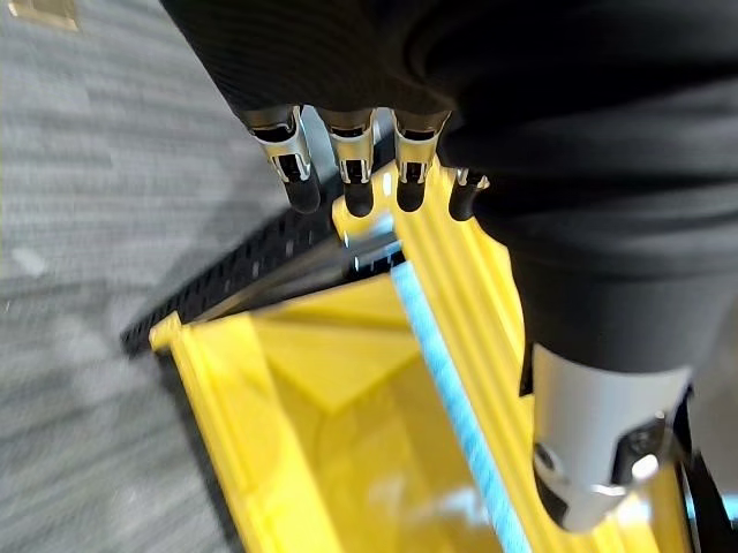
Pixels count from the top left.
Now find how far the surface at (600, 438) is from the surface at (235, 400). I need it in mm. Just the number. 434
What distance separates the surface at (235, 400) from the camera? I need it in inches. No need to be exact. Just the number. 17
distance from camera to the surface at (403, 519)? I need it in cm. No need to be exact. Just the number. 58
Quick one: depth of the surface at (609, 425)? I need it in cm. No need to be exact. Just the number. 7
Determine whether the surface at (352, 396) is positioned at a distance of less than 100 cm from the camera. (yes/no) Yes
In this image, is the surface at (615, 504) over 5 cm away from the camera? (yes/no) Yes
